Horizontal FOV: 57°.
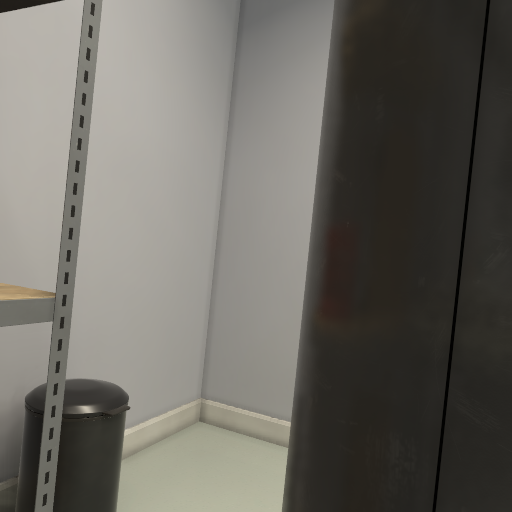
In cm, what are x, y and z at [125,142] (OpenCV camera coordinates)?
(-42.3, -36.8, 153.3)

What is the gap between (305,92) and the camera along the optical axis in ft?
6.338

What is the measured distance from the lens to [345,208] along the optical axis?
144 millimetres

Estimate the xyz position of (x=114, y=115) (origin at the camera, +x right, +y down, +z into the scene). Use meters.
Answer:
(-0.443, -0.439, 1.479)

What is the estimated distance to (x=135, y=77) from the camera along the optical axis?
154.5cm

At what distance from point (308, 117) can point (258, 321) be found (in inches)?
34.09

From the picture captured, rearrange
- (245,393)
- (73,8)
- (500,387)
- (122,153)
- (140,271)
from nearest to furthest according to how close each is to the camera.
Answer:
(500,387) → (73,8) → (122,153) → (140,271) → (245,393)

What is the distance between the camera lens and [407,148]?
12.5 centimetres

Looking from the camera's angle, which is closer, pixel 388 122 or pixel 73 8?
pixel 388 122

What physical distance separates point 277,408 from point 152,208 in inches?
37.43

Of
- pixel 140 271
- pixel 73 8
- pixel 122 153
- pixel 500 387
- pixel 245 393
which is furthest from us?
pixel 245 393

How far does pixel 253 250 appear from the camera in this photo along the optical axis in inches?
79.21

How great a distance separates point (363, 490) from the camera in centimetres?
12.8

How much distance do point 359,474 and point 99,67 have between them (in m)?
1.503

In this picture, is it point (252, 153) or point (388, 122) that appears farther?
point (252, 153)

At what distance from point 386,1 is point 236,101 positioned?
2.035m

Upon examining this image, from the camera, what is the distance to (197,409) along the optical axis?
206.3cm

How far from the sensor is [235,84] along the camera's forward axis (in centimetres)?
208.0

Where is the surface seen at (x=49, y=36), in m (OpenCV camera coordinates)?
(-0.544, -0.578, 1.245)

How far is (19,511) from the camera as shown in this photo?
1125 mm

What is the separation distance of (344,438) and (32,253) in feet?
4.229

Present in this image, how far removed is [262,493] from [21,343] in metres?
0.876

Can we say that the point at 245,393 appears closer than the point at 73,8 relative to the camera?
No
